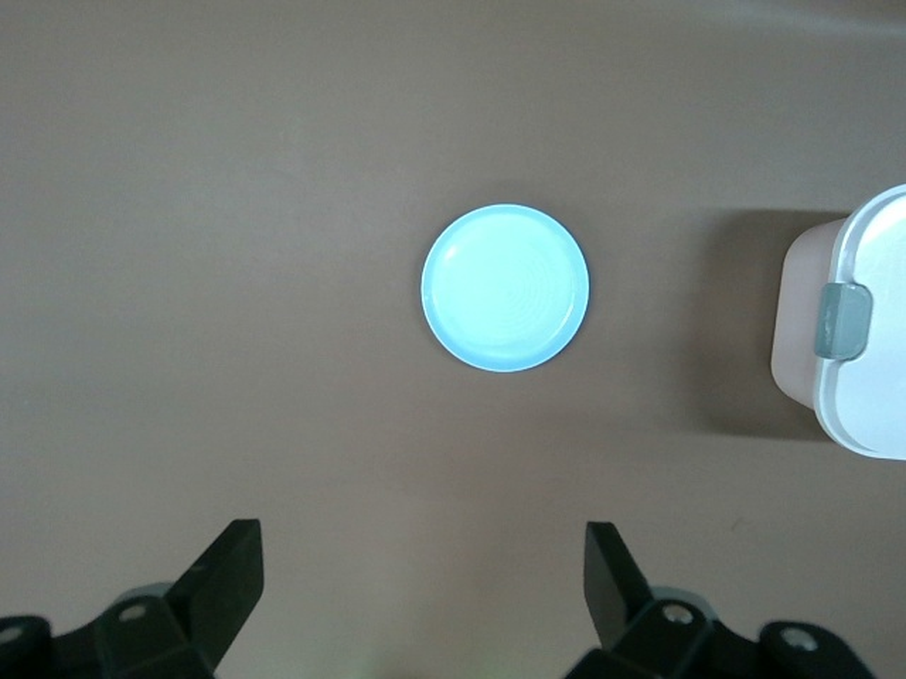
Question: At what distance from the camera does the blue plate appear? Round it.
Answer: Close to 24 inches.

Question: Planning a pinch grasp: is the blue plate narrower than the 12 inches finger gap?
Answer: yes

